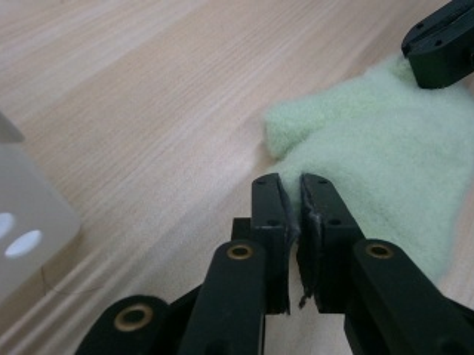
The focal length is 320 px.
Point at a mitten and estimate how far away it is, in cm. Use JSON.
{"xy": [394, 156], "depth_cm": 9.8}
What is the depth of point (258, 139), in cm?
13.7
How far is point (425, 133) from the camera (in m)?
0.103
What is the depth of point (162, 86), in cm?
14.2
